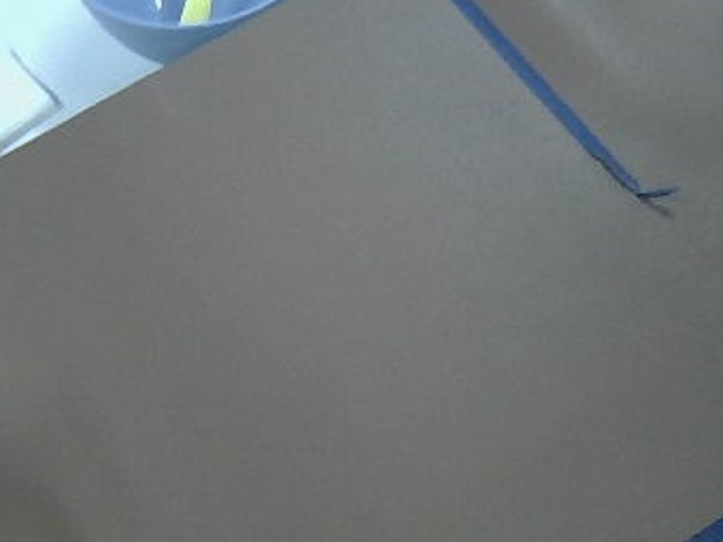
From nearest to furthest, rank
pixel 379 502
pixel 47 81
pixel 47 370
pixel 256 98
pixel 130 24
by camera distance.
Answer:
1. pixel 379 502
2. pixel 47 370
3. pixel 256 98
4. pixel 130 24
5. pixel 47 81

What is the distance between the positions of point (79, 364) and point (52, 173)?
0.124 m

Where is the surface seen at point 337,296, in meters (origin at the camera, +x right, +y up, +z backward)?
(-0.013, -0.014, -0.540)

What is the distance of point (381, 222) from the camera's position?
0.560 m

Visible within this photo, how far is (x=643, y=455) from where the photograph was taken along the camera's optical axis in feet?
1.630

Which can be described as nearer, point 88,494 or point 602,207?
point 88,494

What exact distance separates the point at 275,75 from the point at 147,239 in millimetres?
130

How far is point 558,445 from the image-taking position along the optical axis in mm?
500

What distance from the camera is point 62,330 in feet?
1.747

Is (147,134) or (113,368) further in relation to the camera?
(147,134)

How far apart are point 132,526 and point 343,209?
0.210m

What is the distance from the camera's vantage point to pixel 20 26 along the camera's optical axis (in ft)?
2.496

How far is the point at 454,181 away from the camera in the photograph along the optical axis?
572 mm

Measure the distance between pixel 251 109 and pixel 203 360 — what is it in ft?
0.530

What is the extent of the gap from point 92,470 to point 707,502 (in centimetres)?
30.6

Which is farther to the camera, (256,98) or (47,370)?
(256,98)

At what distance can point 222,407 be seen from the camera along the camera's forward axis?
0.511m

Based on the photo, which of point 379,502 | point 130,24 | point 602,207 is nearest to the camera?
point 379,502

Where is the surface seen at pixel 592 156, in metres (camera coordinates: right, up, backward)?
(0.129, 0.064, -0.578)

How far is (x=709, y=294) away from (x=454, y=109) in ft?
0.579

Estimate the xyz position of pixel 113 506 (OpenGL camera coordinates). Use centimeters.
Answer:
(-12.6, -12.0, -48.7)

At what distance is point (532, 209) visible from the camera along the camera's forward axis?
0.562 m

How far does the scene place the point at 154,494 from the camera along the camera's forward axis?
49.0 cm
